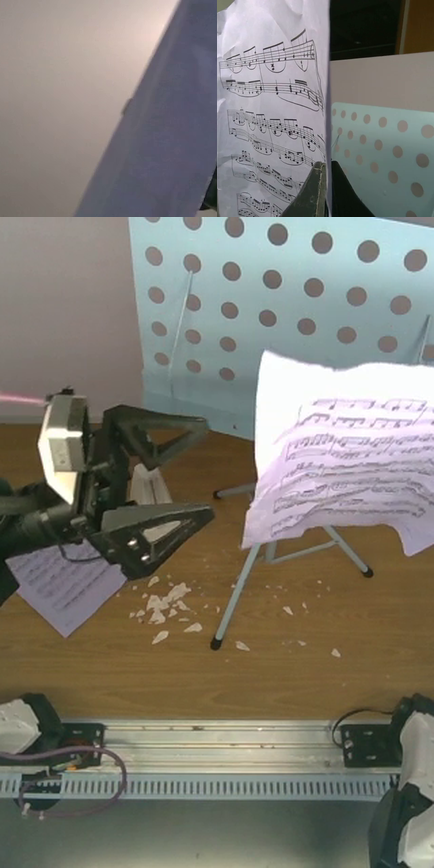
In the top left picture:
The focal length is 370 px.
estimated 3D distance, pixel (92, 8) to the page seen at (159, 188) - 63 cm
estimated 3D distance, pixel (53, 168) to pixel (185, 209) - 62 cm
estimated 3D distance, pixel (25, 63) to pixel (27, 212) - 30 cm
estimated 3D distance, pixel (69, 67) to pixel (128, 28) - 14 cm
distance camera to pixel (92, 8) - 73 cm
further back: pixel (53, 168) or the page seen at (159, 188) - Pixel (53, 168)
